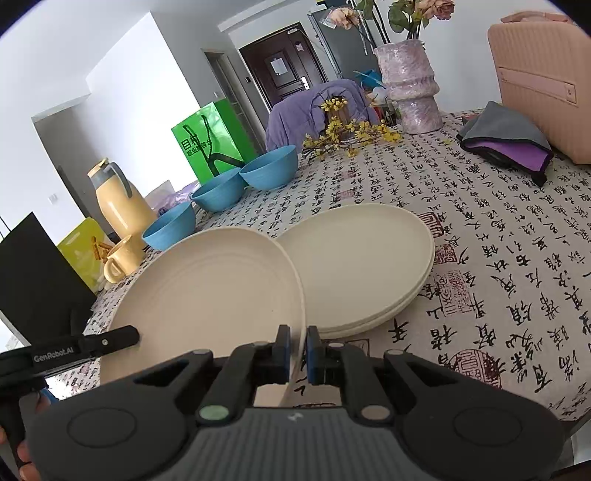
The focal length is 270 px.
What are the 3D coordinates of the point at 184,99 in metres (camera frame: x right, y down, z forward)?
(-1.229, -1.842, 2.428)

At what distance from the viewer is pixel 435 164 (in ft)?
1.371

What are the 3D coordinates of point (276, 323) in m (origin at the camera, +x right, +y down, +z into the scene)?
(-0.013, 0.036, 0.171)

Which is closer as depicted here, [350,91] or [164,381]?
[164,381]

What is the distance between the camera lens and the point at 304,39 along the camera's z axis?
3485 millimetres

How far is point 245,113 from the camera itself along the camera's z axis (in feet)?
12.405

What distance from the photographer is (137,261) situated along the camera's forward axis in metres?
0.653

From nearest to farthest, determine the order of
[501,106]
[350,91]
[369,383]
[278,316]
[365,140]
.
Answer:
[369,383], [278,316], [501,106], [365,140], [350,91]

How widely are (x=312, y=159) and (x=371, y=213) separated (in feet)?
1.510

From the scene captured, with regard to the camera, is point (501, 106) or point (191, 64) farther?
point (191, 64)

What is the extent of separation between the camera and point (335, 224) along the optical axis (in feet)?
1.106

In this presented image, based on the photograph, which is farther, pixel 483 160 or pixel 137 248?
pixel 137 248

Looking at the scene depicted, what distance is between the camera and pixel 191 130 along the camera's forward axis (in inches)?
26.92

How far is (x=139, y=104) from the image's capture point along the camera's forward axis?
246.0cm

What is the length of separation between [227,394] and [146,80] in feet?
11.576

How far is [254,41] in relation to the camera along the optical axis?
357.5 cm

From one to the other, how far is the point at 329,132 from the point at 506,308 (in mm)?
593

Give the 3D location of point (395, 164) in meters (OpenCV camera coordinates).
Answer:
(0.189, -0.196, 0.478)

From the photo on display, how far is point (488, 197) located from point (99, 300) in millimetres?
884

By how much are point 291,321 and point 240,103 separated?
4.449 meters

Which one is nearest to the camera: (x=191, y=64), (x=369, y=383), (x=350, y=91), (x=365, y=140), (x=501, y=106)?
(x=369, y=383)

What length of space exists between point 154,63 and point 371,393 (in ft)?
11.437

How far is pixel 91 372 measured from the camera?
1.194 feet
